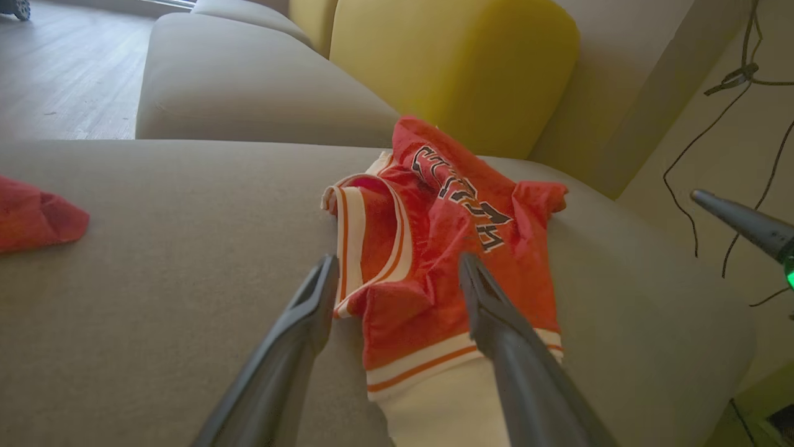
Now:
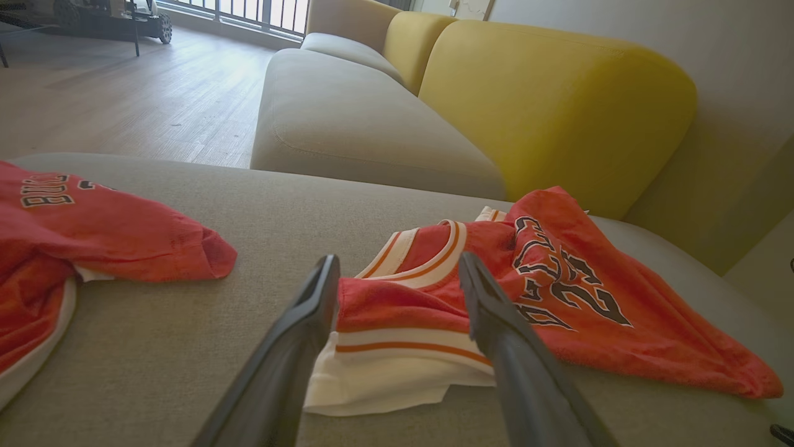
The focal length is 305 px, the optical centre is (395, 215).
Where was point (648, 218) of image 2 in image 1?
[545, 154]
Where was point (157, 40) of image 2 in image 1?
[12, 16]
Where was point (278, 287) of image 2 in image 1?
[139, 243]
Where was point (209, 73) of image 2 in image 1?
[85, 51]
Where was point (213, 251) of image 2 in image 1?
[58, 216]
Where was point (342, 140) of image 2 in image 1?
[234, 103]
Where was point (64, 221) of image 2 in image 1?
out of view
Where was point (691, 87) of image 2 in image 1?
[568, 25]
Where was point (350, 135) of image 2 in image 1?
[243, 97]
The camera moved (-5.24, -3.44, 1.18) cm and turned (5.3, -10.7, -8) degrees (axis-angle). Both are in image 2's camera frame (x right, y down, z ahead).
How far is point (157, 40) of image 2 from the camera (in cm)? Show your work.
In image 1: (12, 16)
Lens distortion: too large to triangulate
Estimated depth ≈ 219.0 cm
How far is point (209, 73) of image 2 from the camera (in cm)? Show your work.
In image 1: (85, 51)
Lens distortion: too large to triangulate
Estimated depth ≈ 187.8 cm
